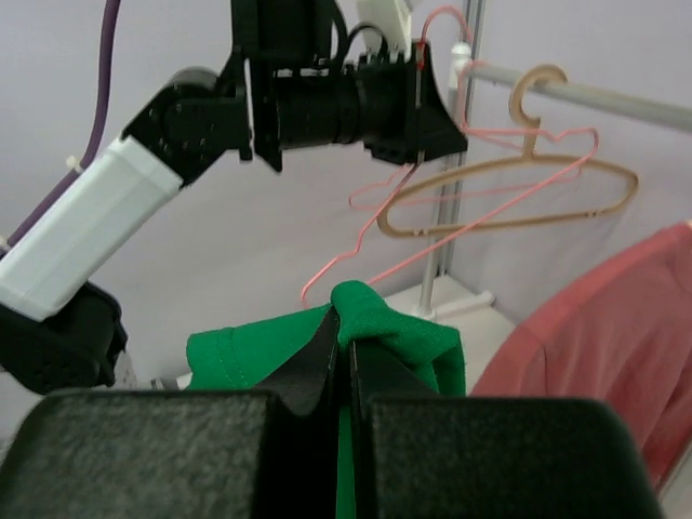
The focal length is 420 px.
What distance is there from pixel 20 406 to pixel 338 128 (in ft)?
2.517

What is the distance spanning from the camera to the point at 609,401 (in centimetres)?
55.6

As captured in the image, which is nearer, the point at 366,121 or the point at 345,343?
the point at 345,343

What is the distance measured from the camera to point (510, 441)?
0.103 feet

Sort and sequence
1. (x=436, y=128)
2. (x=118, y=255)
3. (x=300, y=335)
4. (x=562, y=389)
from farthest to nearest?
(x=118, y=255) > (x=562, y=389) > (x=436, y=128) > (x=300, y=335)

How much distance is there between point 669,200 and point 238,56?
65.5cm

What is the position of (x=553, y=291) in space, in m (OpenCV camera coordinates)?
(0.414, 0.060, 0.861)

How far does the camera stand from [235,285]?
0.842 meters

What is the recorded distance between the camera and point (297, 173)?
0.801 metres

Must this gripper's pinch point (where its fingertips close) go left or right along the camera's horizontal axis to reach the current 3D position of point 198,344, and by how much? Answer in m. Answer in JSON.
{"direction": "left", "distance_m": 0.061}

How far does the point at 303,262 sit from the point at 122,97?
17.45 inches

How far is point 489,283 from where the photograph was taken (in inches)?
40.06

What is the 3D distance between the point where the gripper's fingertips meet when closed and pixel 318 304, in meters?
0.842

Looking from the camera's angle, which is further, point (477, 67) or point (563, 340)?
point (477, 67)

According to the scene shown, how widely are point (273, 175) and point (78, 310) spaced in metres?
0.452

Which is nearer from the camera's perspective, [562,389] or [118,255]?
[562,389]

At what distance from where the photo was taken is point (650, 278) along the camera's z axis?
1.413 ft

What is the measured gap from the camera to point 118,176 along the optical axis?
311 millimetres

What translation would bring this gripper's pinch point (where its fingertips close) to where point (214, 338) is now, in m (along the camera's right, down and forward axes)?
(-0.054, 0.014, 0.020)

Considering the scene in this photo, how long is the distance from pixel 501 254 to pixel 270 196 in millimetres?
529

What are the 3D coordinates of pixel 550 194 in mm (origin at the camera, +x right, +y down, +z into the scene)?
(381, -130, 801)

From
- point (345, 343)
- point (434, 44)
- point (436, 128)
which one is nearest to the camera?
point (345, 343)

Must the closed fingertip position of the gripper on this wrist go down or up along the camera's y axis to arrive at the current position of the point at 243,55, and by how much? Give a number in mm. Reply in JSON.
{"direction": "up", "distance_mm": 156}

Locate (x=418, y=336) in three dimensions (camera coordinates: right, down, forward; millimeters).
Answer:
(19, 20, 115)

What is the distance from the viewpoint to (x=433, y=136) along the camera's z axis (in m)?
0.392

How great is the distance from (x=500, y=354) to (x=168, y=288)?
0.598 metres

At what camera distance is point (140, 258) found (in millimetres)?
717
